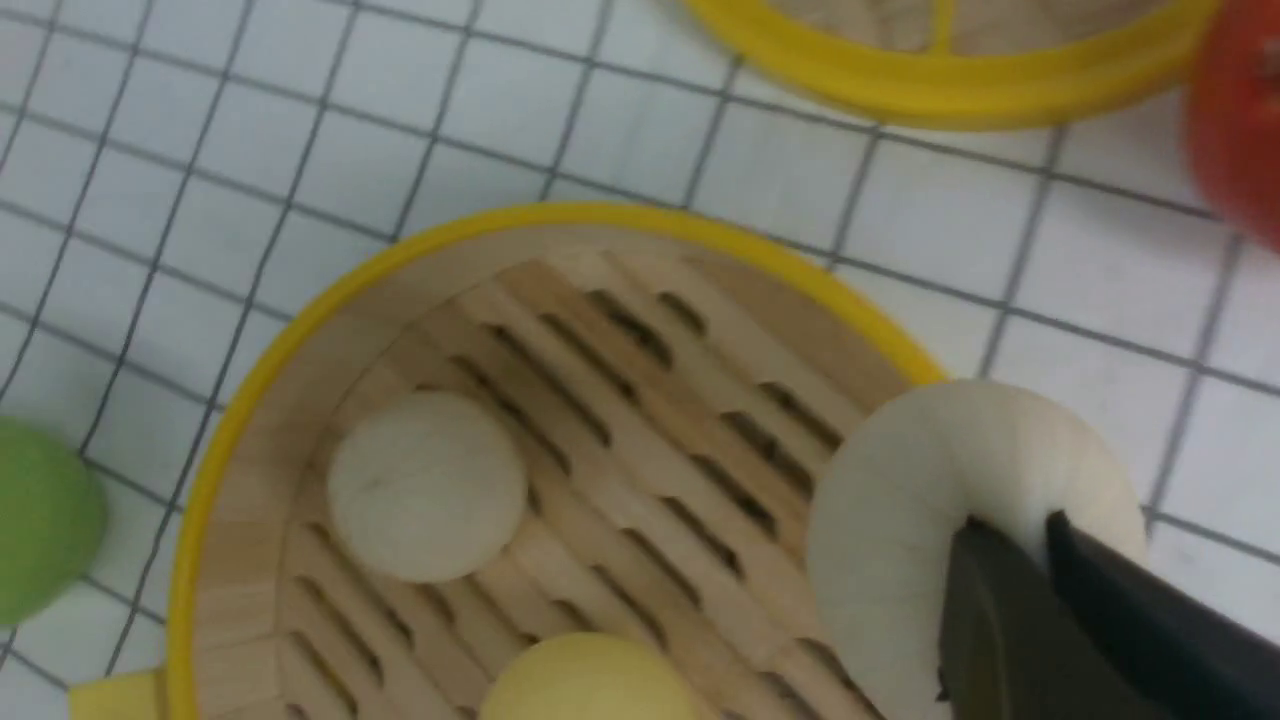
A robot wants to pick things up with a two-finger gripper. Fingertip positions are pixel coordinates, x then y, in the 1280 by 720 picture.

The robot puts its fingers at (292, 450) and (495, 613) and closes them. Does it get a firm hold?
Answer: No

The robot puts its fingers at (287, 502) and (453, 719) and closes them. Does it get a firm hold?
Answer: No

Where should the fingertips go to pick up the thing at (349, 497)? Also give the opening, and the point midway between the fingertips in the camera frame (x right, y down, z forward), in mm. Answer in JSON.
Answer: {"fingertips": [[453, 617], [459, 354]], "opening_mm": 71, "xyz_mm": [-55, 29, 246]}

